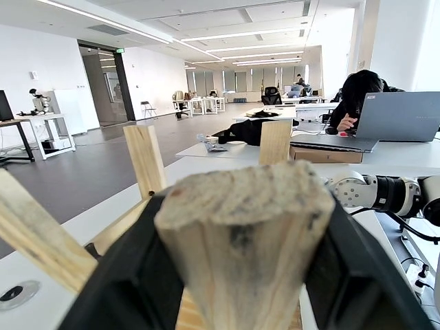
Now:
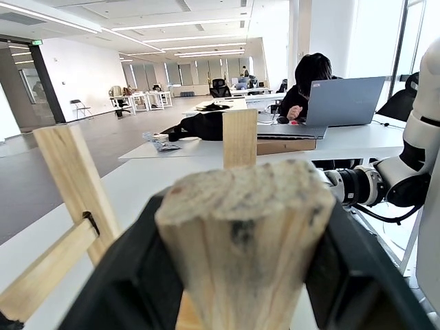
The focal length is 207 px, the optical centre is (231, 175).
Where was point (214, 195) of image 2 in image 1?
moved
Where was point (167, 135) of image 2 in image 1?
[217, 138]
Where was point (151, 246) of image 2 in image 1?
on the gripper
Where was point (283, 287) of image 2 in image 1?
on the gripper
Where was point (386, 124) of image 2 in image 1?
out of view
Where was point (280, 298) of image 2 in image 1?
on the gripper
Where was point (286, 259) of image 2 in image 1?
on the gripper
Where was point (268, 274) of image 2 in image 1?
on the gripper
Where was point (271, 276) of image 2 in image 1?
on the gripper
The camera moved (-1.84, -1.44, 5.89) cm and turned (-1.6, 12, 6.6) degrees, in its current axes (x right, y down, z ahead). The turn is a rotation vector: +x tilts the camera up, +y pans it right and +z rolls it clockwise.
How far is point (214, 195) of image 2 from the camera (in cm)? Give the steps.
Same point in image 1: it moved, so can't triangulate
Depth ≈ 6.7 cm
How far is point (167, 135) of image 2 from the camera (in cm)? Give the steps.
Same point in image 1: (217, 138)
Lens distortion: small
Without the rotation = (217, 138) rotated by (1.6, -12, -6.6) degrees = (167, 135)
Disparity in x = 167 − 167 = 0 px, too small to triangulate
Depth ≈ 102.8 cm
